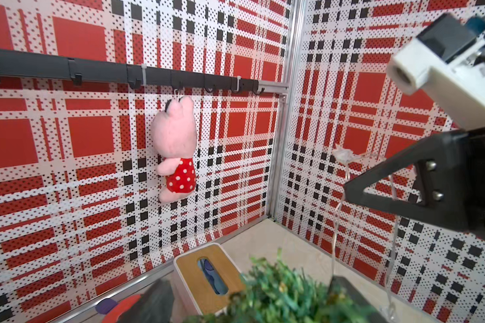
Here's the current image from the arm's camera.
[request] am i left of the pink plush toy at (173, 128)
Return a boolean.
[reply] false
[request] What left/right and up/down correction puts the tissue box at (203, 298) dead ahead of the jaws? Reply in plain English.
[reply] 9.2 cm to the left and 34.0 cm down, then it's aligned.
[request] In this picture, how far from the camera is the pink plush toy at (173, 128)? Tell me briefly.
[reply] I'd say 41.7 cm.
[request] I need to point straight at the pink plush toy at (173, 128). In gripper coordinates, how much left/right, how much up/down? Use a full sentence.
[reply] It's 14.4 cm to the left and 4.2 cm down in the gripper's frame.
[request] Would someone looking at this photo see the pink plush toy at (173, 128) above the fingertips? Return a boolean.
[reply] True.
